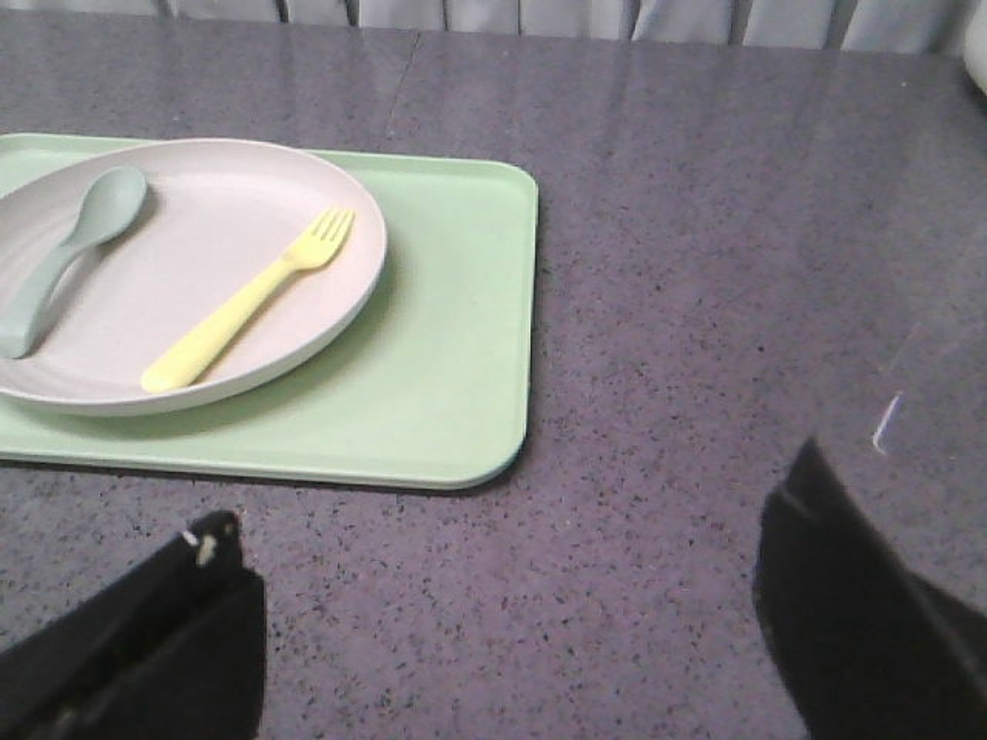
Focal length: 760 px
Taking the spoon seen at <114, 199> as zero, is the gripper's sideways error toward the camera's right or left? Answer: right
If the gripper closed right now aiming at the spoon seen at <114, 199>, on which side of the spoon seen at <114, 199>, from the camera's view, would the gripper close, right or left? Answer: right
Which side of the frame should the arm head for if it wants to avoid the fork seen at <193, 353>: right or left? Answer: right
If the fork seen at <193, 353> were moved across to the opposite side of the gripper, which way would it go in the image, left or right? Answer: right
